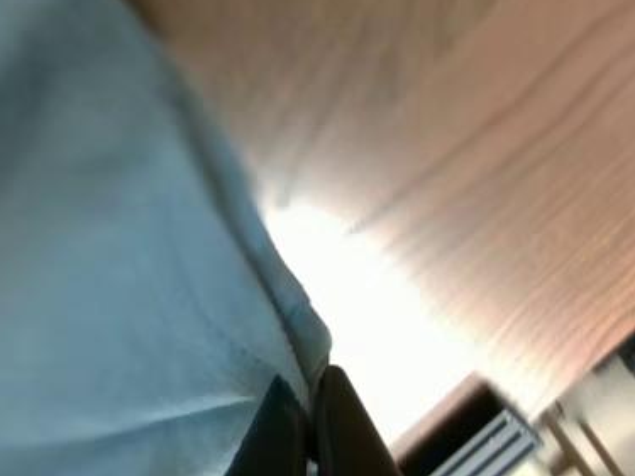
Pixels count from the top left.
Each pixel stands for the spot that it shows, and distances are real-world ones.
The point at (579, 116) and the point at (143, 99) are 233 mm apart.
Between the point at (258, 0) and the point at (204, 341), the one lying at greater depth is the point at (204, 341).
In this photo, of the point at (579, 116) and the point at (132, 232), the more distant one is the point at (579, 116).
